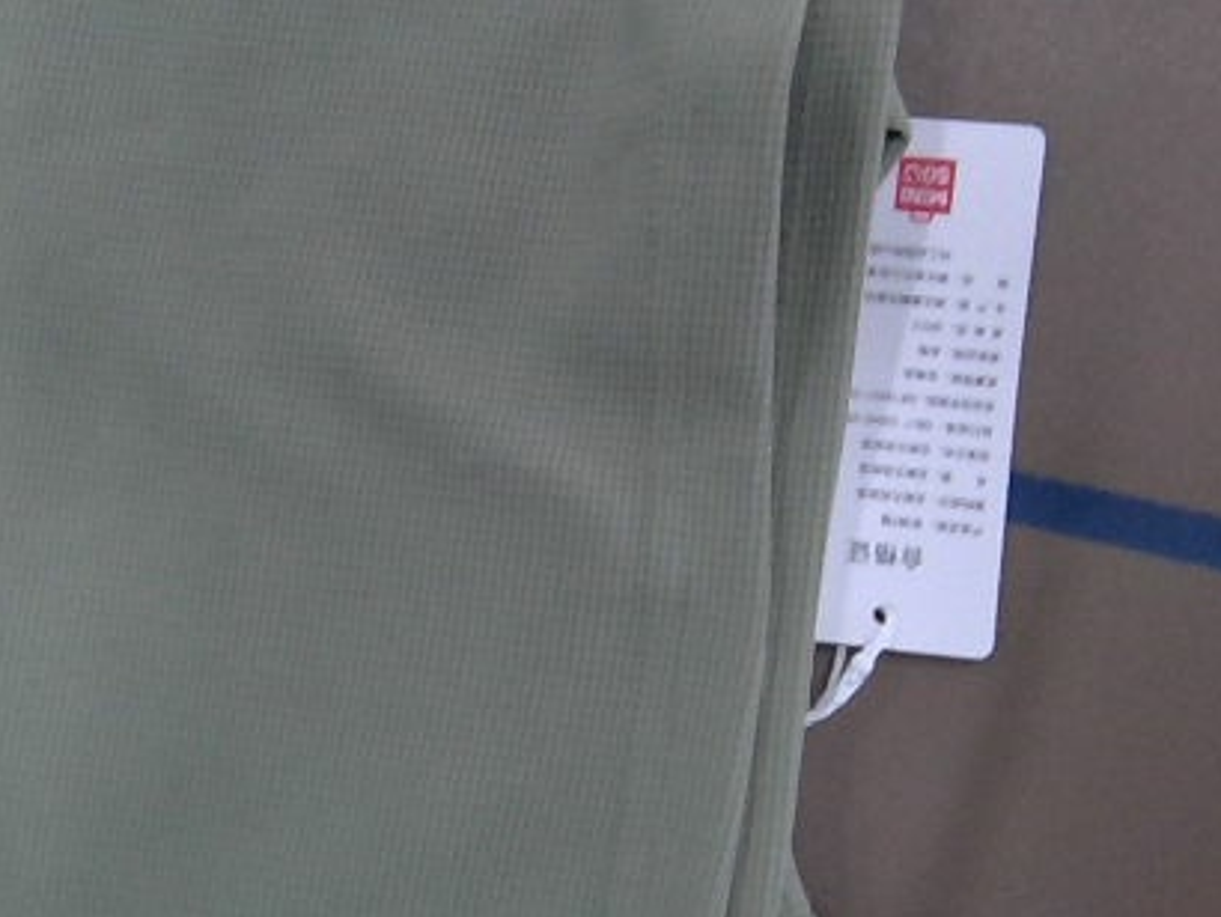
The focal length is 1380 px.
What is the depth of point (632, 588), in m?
0.253
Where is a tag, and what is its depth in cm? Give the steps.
Pixel: (912, 552)
Opposite edges: (903, 649), (962, 122)
Span in the image = sqrt((962 - 903)^2 + (649 - 122)^2) = 530 px
True span ≈ 9.9 cm
Distance from the camera = focal length * true span / span in the image = 1380 * 9.9 / 530 = 25.8 cm
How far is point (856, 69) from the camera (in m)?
0.251
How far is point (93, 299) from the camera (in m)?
0.268
